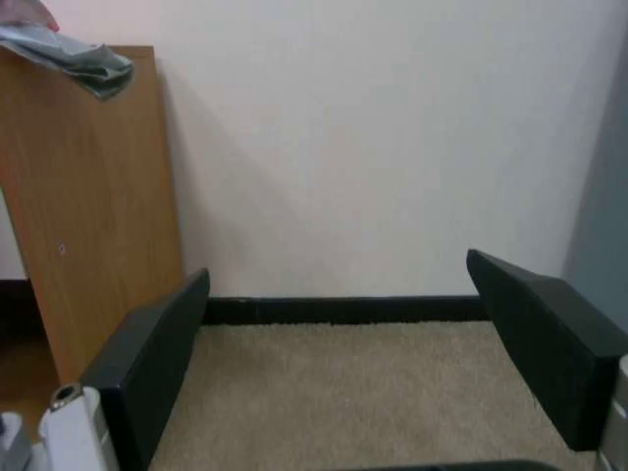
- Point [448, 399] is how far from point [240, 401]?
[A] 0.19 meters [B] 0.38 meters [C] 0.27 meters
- B
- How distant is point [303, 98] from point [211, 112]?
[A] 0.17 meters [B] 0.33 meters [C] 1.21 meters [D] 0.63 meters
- A
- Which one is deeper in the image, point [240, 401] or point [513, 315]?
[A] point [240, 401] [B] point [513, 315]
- A
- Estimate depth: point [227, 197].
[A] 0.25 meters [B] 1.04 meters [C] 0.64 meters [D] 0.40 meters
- C
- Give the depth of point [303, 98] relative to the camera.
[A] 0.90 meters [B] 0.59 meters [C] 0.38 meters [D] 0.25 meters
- B
